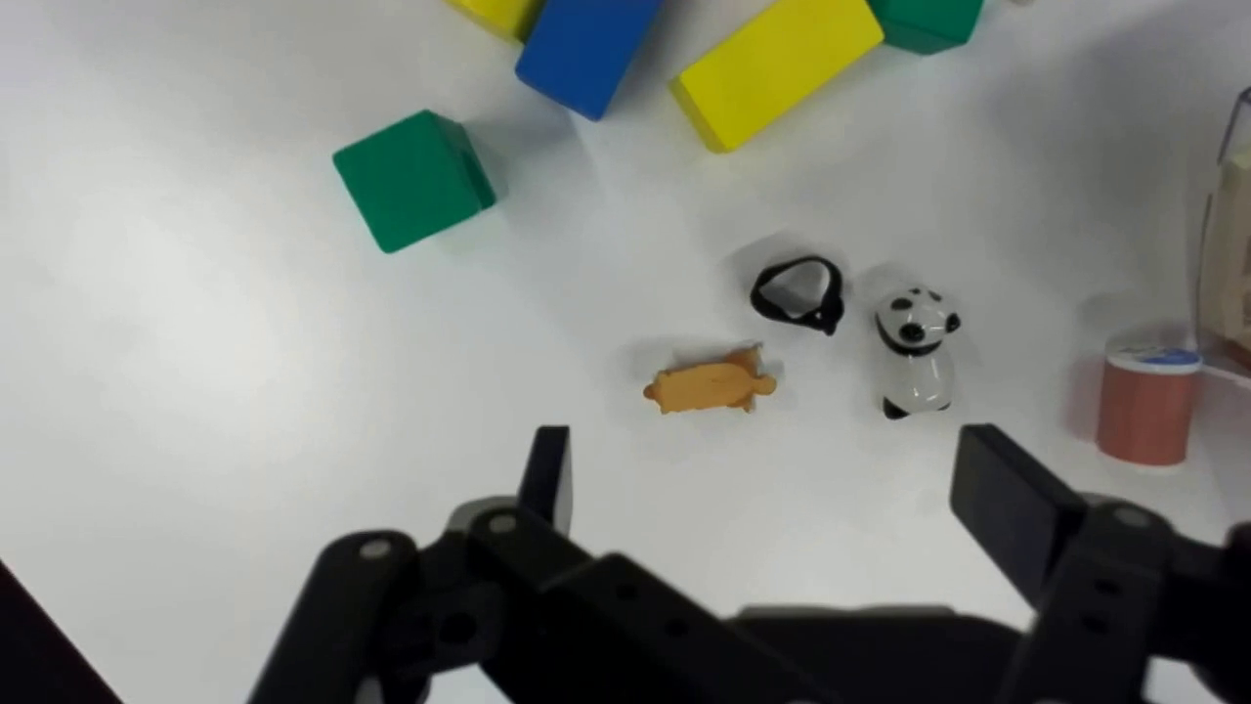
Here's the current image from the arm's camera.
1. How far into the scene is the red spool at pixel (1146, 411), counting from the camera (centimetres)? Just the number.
27.0
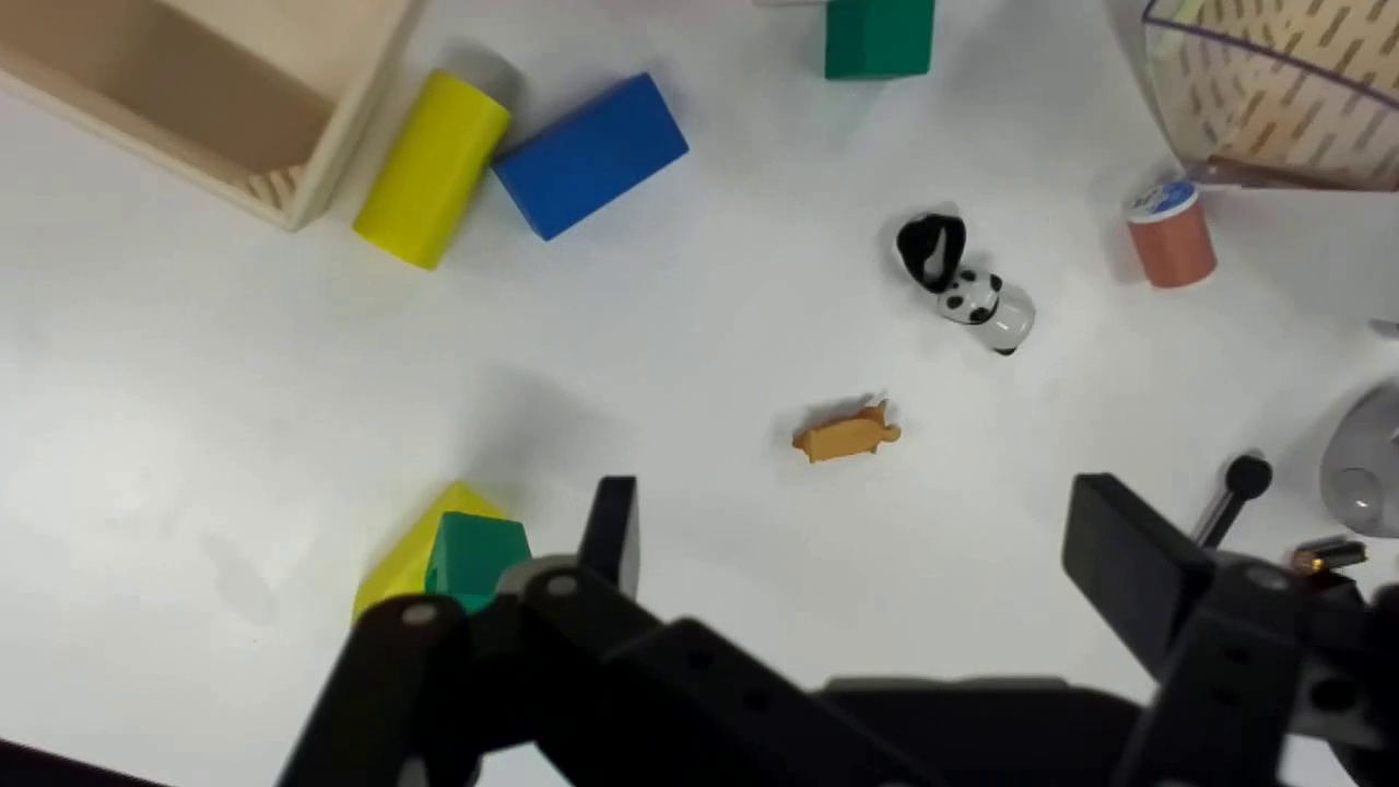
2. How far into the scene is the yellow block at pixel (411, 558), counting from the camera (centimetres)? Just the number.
29.4
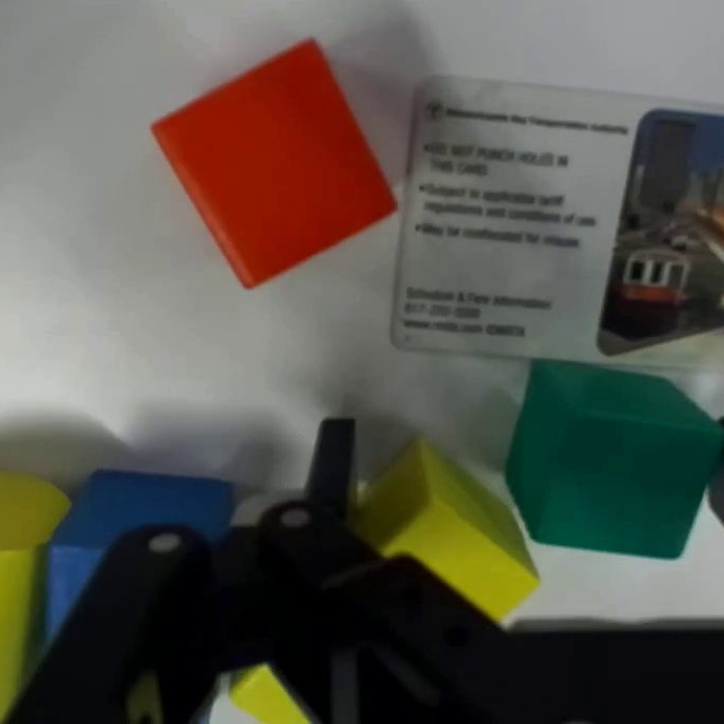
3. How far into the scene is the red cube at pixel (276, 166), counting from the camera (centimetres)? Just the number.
11.8
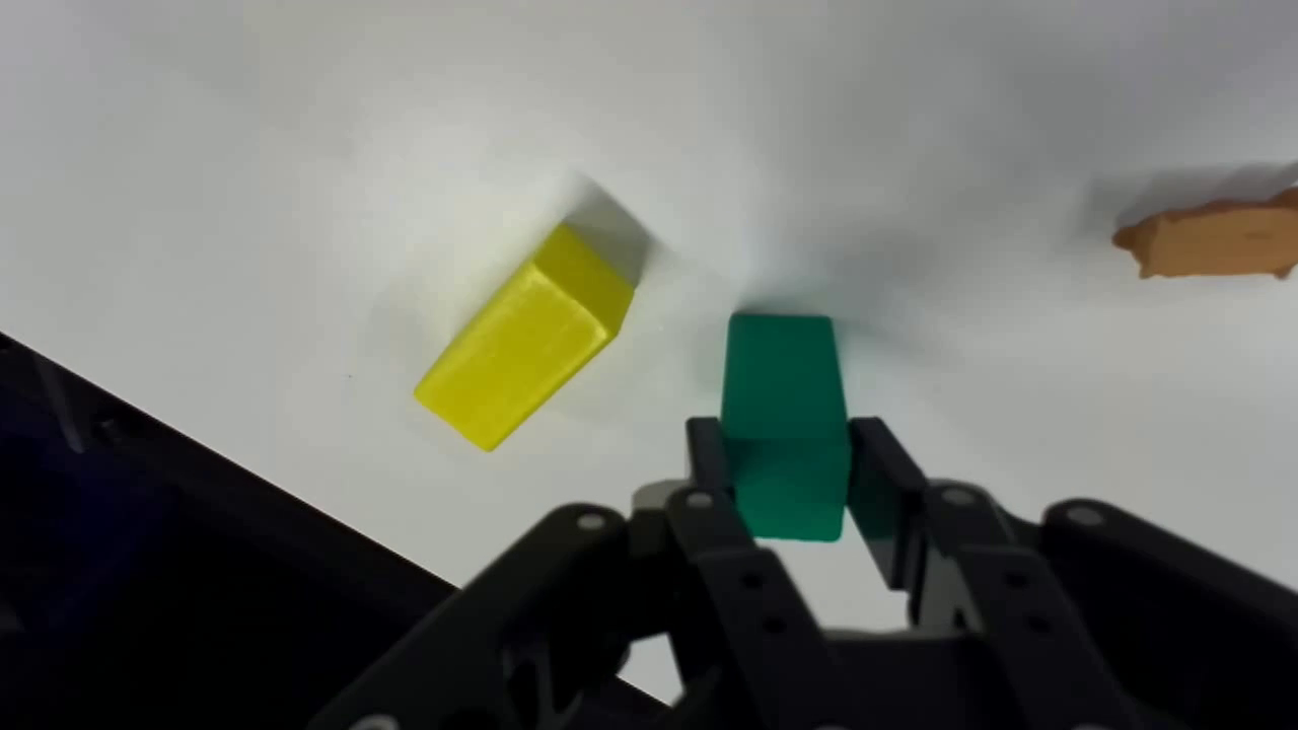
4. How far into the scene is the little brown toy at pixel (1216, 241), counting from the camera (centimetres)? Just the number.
17.3
